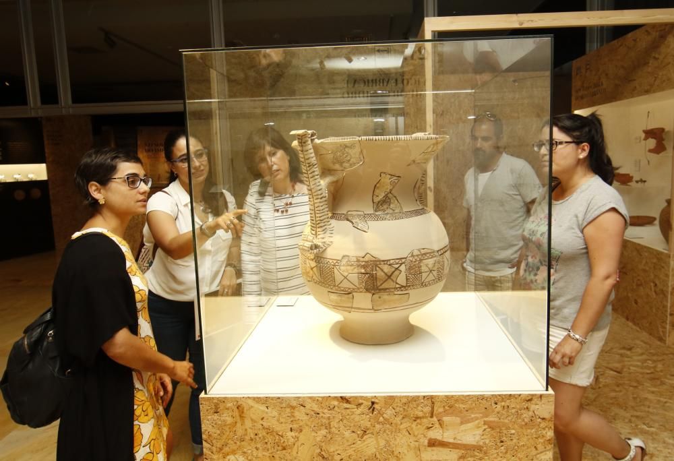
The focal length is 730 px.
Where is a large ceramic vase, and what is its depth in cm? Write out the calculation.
Location: (371, 231)
Edge pixels: (360, 138), (383, 342)
Size in the image = sqrt((383 - 360)^2 + (342 - 138)^2) = 205 px
Physical size ≈ 75.1 cm
Distance = focal length * physical size / size in the image = 730 * 75.1 / 205 = 267.4 cm
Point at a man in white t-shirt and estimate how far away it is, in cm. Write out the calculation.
Location: (495, 207)
Edge pixels: (493, 290), (497, 117)
Size in the image = sqrt((497 - 493)^2 + (290 - 117)^2) = 173 px
Physical size ≈ 68.4 cm
Distance = focal length * physical size / size in the image = 730 * 68.4 / 173 = 288.6 cm
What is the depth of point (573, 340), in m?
2.86
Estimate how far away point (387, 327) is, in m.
2.85
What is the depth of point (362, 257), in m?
2.60
